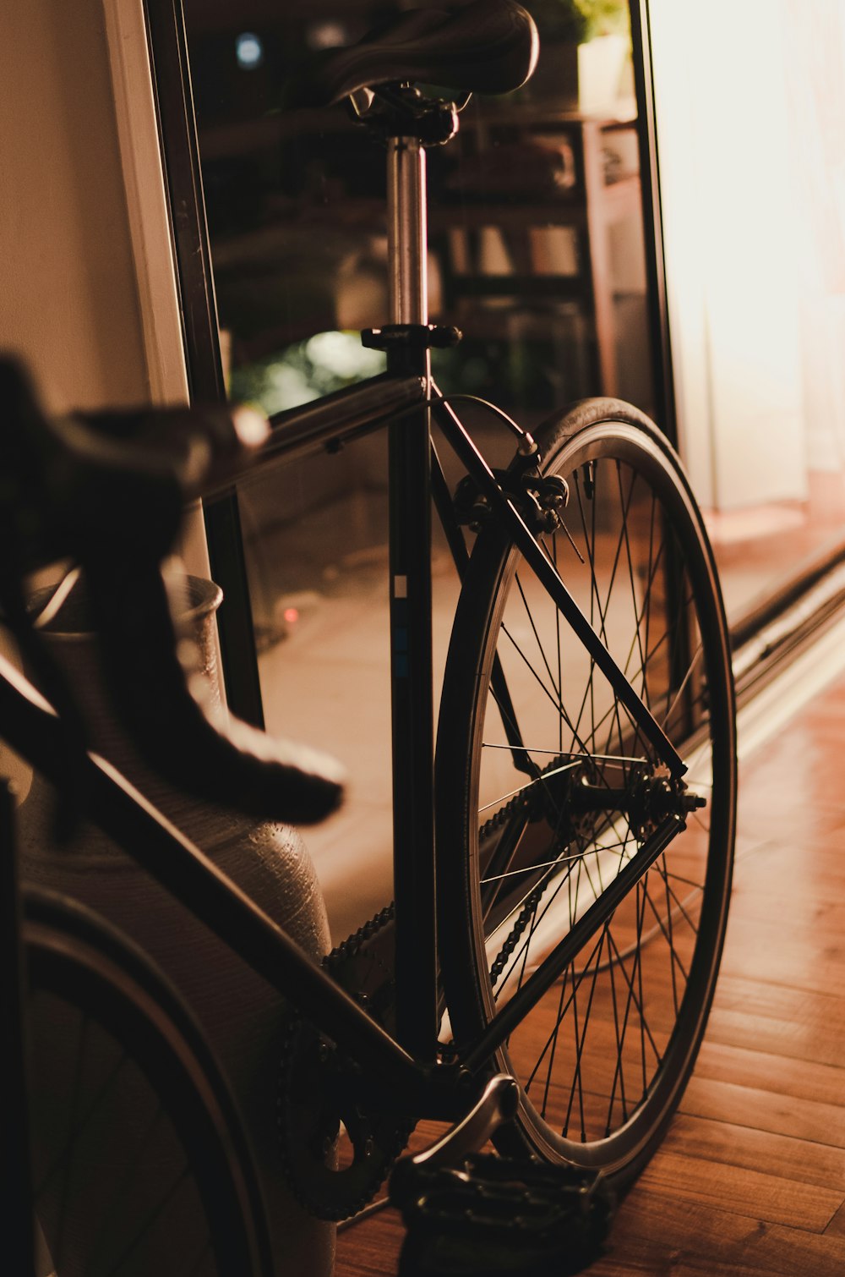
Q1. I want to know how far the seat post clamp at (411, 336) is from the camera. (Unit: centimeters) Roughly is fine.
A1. About 133 centimeters from the camera.

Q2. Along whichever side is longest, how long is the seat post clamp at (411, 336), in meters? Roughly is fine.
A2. around 0.07 meters

